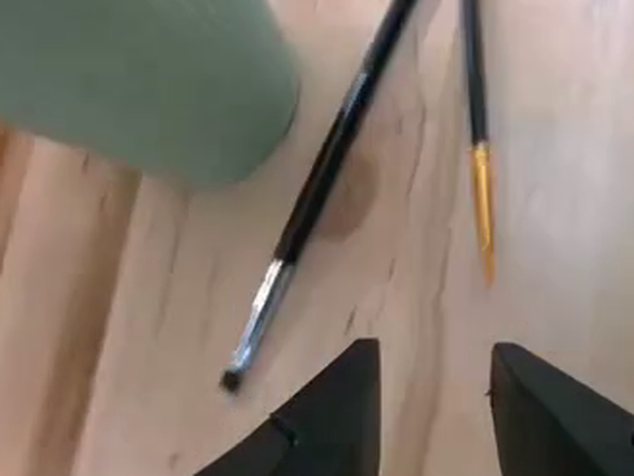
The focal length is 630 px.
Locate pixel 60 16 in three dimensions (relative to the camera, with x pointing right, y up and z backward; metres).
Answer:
(-0.040, 0.035, -0.105)

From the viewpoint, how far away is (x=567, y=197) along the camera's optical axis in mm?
150

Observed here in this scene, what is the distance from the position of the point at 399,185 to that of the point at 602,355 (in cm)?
6.7

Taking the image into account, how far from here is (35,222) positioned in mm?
211

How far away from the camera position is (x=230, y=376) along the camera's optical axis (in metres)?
0.170

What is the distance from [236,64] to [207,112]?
0.042 feet

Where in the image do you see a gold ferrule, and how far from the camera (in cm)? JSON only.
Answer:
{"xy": [482, 191], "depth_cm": 15.7}

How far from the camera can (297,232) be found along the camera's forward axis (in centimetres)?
17.1

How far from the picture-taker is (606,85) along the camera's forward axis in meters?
0.153

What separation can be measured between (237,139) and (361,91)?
0.122 ft

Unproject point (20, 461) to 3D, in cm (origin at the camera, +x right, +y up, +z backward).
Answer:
(-8.8, -6.7, -19.1)

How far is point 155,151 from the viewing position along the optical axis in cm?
15.3

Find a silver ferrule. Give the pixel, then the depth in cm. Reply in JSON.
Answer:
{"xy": [268, 301], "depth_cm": 17.1}

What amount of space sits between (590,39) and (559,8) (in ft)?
0.041

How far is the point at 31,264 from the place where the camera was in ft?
0.679

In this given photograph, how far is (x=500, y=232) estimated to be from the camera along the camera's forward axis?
15.4 centimetres

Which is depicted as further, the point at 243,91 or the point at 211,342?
the point at 211,342

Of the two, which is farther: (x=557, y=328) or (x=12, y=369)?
(x=12, y=369)

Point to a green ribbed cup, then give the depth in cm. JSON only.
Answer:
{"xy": [87, 35], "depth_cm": 11.1}

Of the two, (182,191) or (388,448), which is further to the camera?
(182,191)
